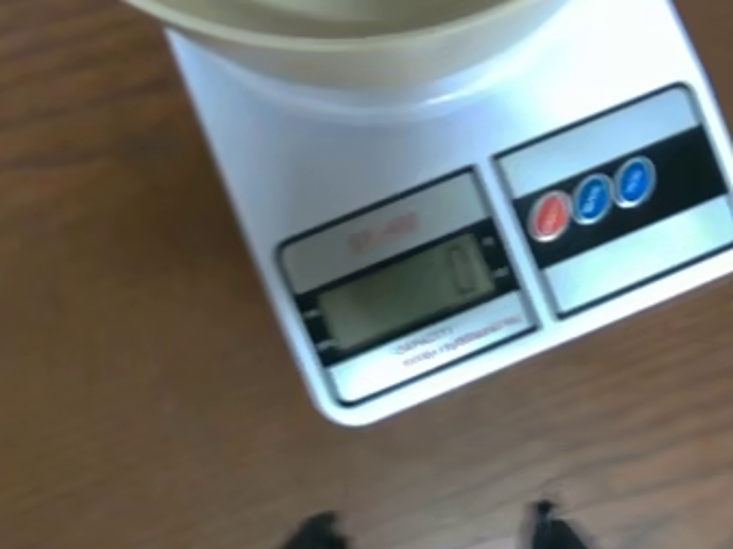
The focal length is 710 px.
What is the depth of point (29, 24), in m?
0.24
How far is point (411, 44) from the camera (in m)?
0.14
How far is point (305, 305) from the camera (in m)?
0.22
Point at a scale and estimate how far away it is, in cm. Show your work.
Pixel: (481, 210)
Opposite edges: (245, 238), (699, 63)
Size in pixels = sqrt((699 - 245)^2 + (238 - 63)^2) = 487 px
True size: about 15.3 cm
Depth = focal length * true size / size in pixels = 710 * 15.3 / 487 = 22.3 cm
